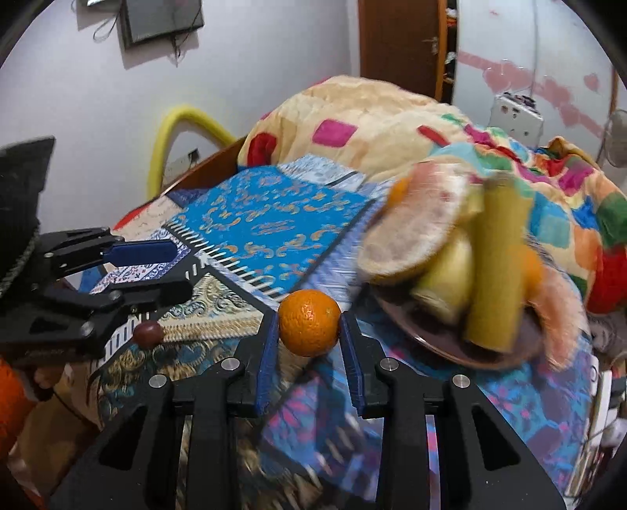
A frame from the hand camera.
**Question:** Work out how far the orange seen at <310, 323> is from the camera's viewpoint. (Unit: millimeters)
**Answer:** Roughly 109 millimeters from the viewpoint.

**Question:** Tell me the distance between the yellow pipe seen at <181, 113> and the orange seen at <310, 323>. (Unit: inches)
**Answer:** ~49.0 inches

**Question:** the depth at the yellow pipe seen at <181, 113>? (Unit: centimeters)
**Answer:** Looks like 90.5 centimeters.

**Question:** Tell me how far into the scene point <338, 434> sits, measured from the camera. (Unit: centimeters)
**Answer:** I'd estimate 11.4 centimeters.

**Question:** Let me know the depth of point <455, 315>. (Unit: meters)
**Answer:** Around 0.130 meters.

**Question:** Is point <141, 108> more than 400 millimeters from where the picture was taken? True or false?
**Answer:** True.

